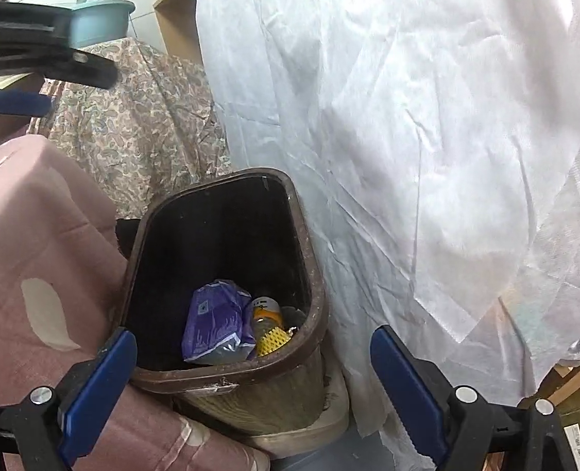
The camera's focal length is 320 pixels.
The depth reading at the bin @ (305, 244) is 31.3 centimetres.
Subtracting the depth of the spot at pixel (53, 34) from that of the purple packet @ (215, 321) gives 35.0 centimetres.
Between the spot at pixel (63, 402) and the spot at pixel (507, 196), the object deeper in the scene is the spot at pixel (507, 196).
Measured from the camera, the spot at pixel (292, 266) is 53.6 centimetres away.
